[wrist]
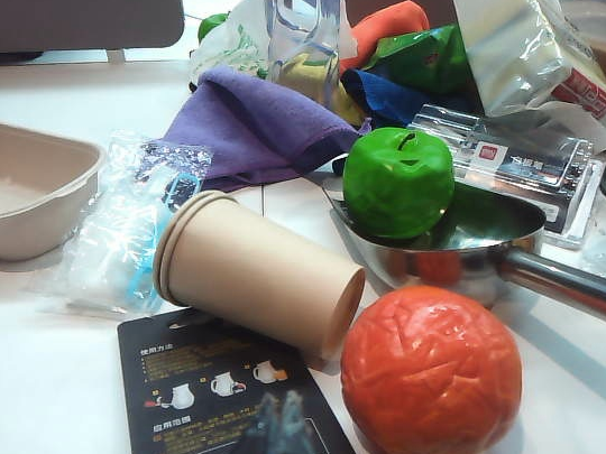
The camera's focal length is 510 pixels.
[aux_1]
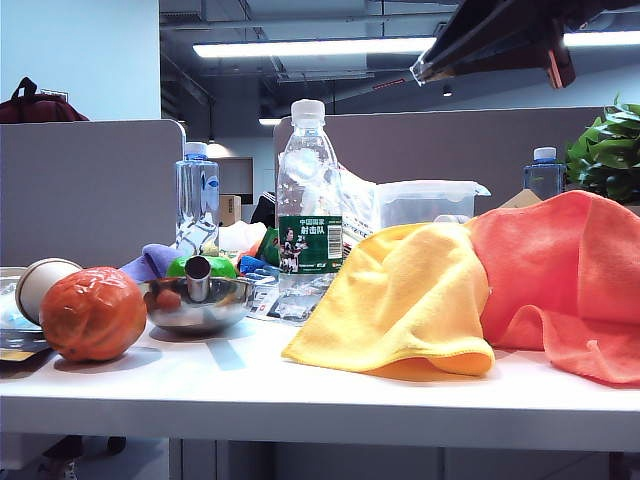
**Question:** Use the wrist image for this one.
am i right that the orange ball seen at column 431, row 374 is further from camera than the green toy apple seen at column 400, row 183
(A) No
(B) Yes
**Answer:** A

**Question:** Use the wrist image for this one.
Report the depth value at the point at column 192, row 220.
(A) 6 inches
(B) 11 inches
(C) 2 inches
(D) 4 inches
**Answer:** B

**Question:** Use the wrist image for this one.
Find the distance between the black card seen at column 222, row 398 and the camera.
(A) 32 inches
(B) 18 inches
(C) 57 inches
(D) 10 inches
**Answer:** D

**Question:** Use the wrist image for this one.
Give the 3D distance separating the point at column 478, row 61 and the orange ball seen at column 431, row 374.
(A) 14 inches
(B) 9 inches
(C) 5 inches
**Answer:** A

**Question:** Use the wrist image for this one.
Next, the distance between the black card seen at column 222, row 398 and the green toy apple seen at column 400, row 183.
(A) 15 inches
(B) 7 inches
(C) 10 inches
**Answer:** B

